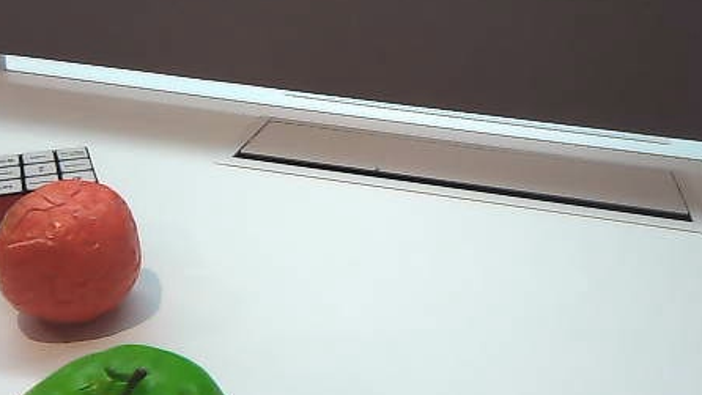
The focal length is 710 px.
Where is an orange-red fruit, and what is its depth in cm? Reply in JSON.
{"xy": [65, 247], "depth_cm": 35.6}
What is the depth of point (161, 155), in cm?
59.9
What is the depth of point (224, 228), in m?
0.494
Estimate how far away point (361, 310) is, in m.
0.419
